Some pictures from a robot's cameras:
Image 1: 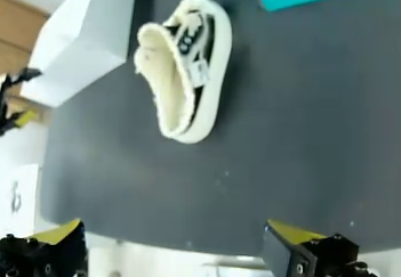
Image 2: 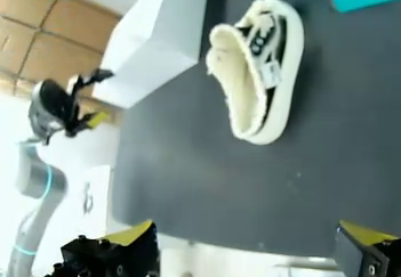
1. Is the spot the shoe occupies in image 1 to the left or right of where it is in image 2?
Left
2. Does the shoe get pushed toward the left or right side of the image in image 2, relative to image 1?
Right
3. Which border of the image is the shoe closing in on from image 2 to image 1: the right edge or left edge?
Left edge
